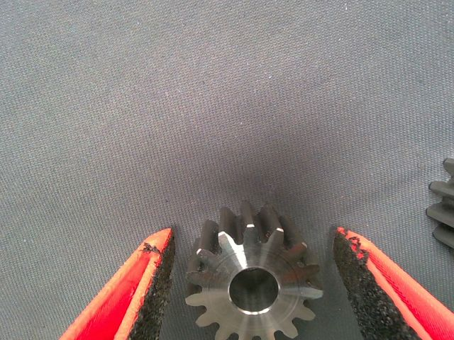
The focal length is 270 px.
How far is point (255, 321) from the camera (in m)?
0.082
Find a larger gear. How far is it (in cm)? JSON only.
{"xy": [250, 275], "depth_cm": 8.9}
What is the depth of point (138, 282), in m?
0.069
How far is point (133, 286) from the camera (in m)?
0.068
